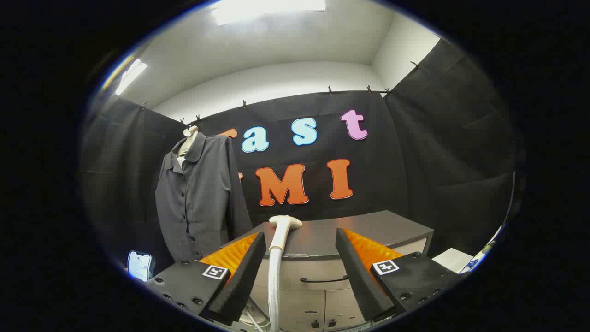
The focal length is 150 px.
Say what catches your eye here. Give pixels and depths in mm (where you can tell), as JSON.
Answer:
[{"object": "dark grey button-up shirt", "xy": [198, 194], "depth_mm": 447}, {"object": "drawer handle", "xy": [322, 281]}, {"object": "white sheet", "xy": [454, 259]}, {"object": "pale mannequin form", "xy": [190, 132], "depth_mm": 546}, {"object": "grey cabinet", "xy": [368, 231], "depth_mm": 402}, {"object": "phone", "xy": [139, 264]}]

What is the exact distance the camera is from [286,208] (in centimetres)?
114.6

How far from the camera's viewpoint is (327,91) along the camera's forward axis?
1237 mm

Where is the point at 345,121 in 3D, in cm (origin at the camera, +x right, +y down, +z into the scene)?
(38.2, -48.4, 117.1)

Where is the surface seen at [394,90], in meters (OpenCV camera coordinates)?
(0.929, -0.927, 1.057)

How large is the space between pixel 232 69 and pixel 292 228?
283.0 cm

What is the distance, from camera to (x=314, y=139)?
1.18 meters

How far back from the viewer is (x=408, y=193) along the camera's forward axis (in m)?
1.03

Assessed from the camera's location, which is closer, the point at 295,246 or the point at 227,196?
the point at 295,246

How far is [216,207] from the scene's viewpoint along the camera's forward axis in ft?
1.44

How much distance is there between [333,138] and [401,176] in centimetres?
67.8

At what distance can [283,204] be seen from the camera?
1.15 metres

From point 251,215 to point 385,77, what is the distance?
8.824 feet

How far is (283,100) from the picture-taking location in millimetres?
1282

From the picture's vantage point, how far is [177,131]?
1.17 meters

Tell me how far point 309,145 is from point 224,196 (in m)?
0.87

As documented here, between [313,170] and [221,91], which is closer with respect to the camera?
[313,170]

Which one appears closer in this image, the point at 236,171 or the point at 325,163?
the point at 236,171
